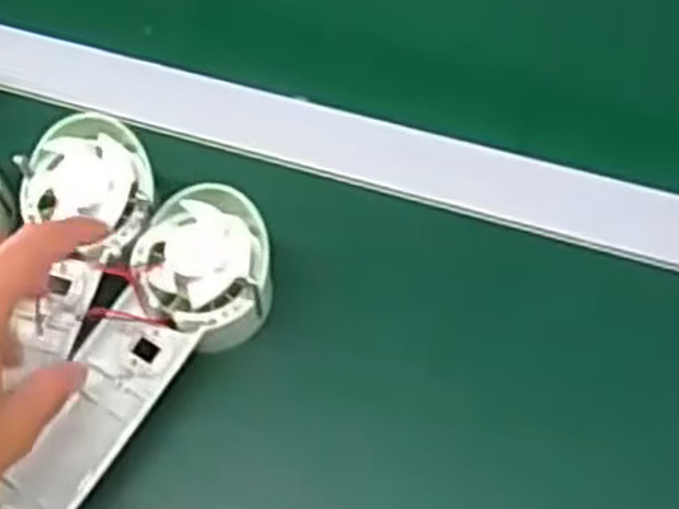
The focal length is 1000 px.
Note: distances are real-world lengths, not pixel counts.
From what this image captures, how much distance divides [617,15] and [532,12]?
0.285ft

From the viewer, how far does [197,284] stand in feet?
1.441

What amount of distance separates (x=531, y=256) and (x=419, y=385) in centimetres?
9.2

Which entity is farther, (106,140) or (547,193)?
(547,193)

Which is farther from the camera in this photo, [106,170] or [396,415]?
[396,415]

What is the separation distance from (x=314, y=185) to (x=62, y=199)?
14.9 centimetres

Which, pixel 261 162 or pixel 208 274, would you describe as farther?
pixel 261 162

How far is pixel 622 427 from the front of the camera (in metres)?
0.514

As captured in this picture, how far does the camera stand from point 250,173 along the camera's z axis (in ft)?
1.805

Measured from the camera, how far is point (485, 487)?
0.532 metres

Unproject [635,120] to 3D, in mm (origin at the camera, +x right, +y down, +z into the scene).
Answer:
(296, -135, 1026)

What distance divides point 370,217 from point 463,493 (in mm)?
155

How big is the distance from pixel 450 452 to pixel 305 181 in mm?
166

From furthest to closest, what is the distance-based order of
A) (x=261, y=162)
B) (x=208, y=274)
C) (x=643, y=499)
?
(x=261, y=162) → (x=643, y=499) → (x=208, y=274)

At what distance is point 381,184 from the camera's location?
21.82 inches

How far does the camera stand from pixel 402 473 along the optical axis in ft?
1.776

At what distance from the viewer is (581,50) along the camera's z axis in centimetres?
104.4

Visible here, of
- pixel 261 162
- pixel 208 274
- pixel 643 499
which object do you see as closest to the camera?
pixel 208 274

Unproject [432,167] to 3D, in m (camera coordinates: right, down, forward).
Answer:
(0.051, -0.048, 0.559)

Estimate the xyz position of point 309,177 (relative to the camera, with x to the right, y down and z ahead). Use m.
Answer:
(-0.017, -0.042, 0.552)

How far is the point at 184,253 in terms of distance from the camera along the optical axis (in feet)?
1.448

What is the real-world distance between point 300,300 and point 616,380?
169 mm

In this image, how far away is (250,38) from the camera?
3.682 feet
